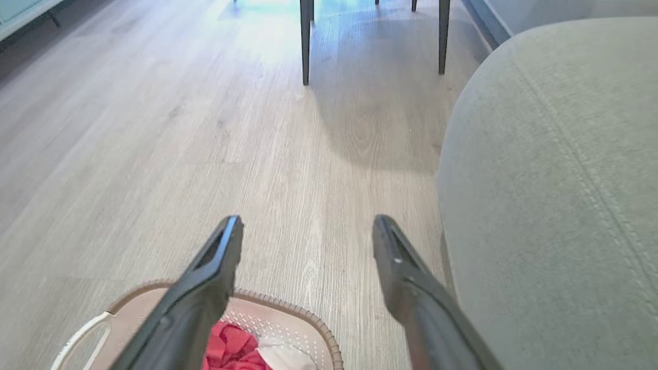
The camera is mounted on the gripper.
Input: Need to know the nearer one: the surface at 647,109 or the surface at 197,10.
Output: The surface at 647,109 is closer to the camera.
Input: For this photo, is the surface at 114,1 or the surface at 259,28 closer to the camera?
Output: The surface at 259,28, by the look of it.
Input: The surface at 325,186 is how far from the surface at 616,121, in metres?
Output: Around 0.488 meters.
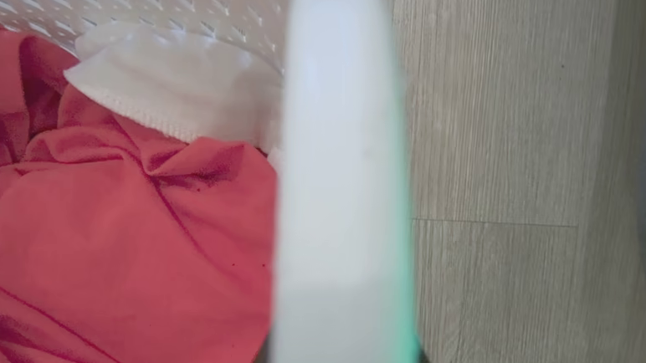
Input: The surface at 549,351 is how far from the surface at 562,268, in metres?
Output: Around 0.064 meters.
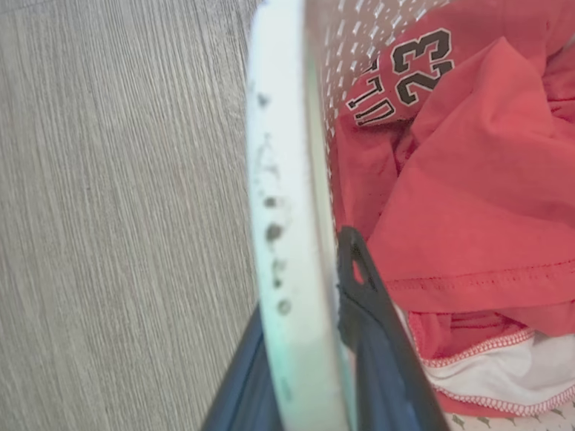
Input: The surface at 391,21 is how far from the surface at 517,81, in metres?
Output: Around 0.065 meters.
